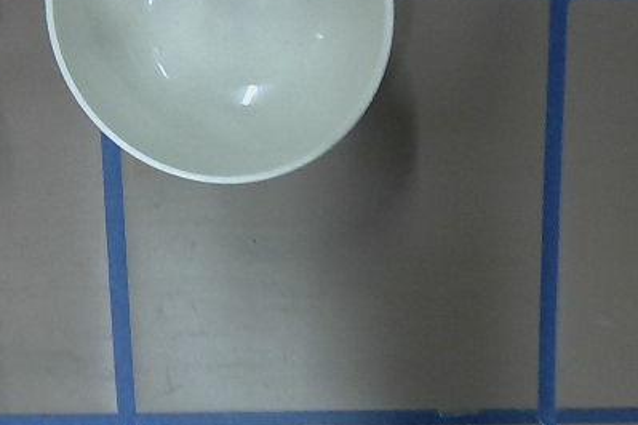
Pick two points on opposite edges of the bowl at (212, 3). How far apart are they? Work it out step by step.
Physical size ≈ 14.9 cm
Edge pixels: (47, 3), (392, 3)
Size in pixels = 392 - 47 = 345 px
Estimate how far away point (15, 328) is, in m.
0.409
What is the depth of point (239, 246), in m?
0.411
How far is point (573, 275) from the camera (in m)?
0.421
